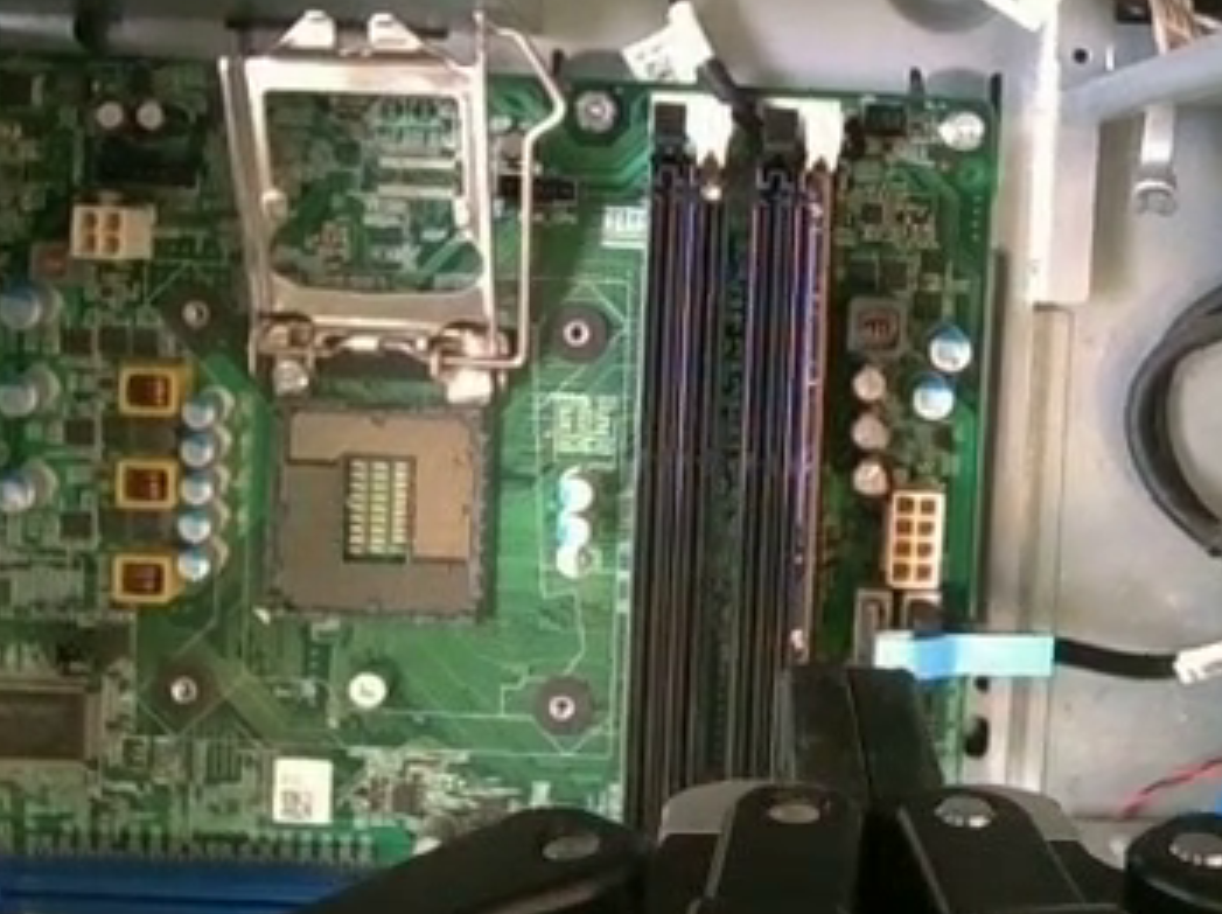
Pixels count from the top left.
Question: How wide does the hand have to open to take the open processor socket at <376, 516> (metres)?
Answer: 0.040 metres

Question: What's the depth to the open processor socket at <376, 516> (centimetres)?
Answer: 27.2 centimetres

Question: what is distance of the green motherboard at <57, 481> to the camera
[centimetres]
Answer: 27.0 centimetres

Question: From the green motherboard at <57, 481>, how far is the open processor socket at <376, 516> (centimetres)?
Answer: 6.3 centimetres

